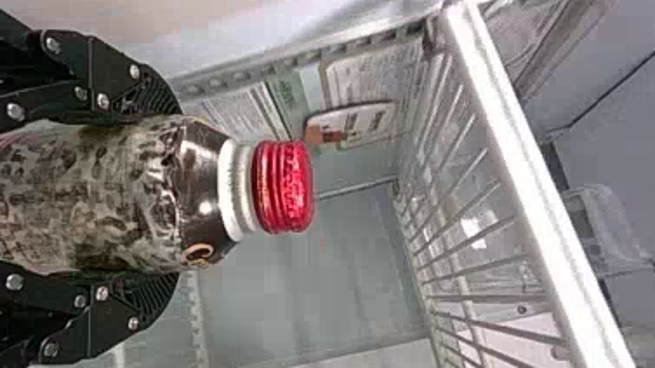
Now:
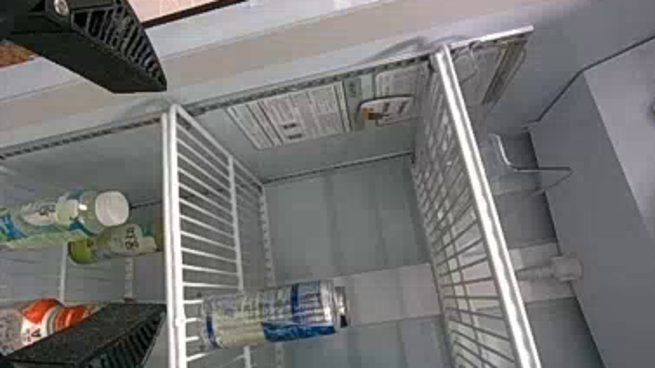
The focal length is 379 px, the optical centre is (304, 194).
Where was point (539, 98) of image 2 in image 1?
[580, 93]
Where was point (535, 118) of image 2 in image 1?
[566, 124]
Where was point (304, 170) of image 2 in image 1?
hidden
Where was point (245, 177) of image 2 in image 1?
hidden
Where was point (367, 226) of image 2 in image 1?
[337, 285]
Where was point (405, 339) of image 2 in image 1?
out of view
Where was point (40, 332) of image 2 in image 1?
out of view
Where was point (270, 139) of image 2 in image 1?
hidden
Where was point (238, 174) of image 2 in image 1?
hidden
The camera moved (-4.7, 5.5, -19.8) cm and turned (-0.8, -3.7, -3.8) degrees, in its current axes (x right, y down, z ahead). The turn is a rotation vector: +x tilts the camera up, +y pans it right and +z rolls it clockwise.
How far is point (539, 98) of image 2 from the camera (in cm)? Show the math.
In image 1: (580, 93)
Lens distortion: small
Without the rotation = (580, 93) rotated by (0.8, 3.7, 3.8) degrees = (627, 102)
Parallax in x = 627 - 539 = 88 px
Pixels from centre = 627 - 304 = 323 px
Depth = (focal length * move right - pixels from centre * move ahead) / parallax = (379 * (-4.7) - 323 * (-19.8)) / 88 = (-1781.3 - (-6395.4)) / 88 = 4614.1 / 88 = 52.4 cm
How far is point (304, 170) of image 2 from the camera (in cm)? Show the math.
In image 1: hidden, so can't triangulate
Depth: about 67.9 cm
